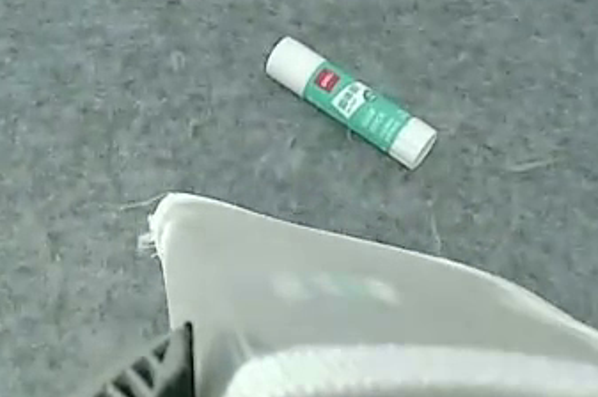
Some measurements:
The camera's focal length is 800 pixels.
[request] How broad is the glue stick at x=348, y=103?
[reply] 1.9 centimeters
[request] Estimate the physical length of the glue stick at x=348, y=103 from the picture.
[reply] 8.0 centimeters
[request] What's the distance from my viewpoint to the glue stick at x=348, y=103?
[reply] 32.3 centimeters
